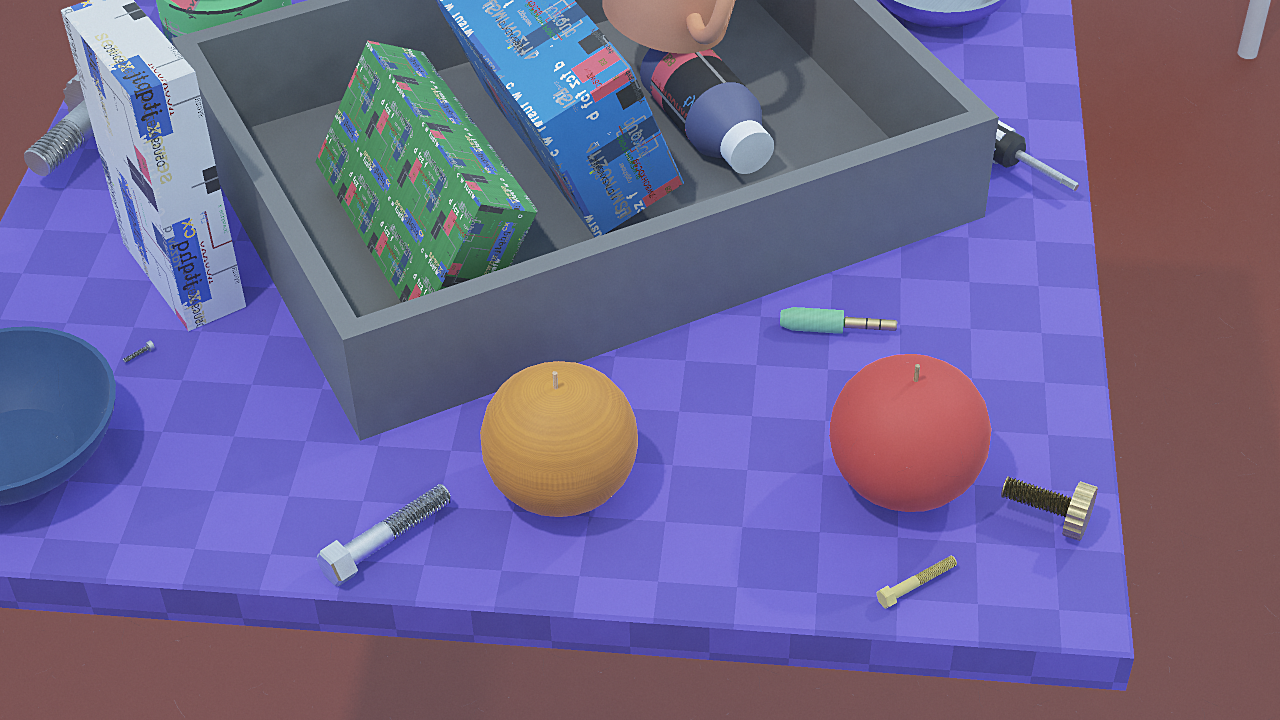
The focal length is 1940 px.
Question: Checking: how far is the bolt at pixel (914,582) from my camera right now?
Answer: Looks like 95.7 centimeters.

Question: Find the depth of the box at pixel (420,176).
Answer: 108.1 centimeters or so.

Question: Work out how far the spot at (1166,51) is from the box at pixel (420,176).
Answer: I'd say 202.4 centimeters.

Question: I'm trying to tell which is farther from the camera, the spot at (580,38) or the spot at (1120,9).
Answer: My answer is the spot at (1120,9).

